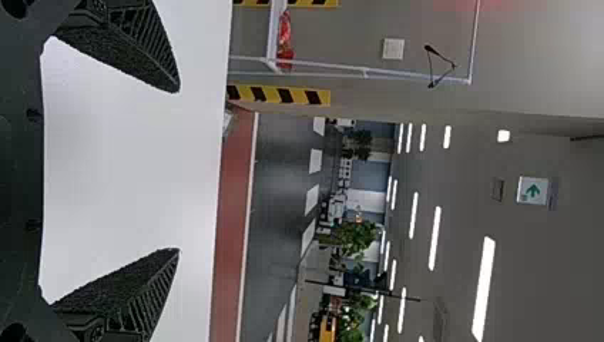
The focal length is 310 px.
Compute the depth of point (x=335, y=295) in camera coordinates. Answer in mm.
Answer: 11132 mm or so.
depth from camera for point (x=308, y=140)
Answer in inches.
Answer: Approximately 237.4 in.
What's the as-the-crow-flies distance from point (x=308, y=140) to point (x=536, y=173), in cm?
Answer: 383.3 cm
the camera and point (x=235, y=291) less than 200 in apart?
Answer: Yes
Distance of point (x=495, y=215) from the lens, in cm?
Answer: Depth: 361.5 cm.
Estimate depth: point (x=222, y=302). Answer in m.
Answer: Maybe 2.845 m.
